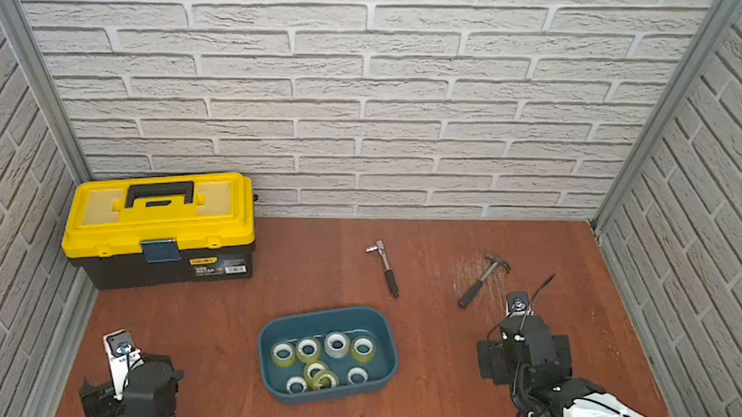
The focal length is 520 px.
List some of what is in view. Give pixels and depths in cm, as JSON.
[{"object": "teal plastic storage box", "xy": [310, 356], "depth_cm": 97.8}, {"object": "red black ratchet wrench", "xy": [392, 281], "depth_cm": 111.0}, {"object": "yellow black toolbox", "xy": [128, 231], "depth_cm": 98.8}]
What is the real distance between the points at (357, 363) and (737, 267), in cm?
65.6
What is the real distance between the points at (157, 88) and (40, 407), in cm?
64.7
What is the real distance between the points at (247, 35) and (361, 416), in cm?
70.7
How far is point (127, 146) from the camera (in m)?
1.118
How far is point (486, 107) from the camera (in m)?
1.044
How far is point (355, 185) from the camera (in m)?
1.196
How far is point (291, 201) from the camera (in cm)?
122.9
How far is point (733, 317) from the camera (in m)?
0.867
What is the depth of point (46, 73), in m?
0.969
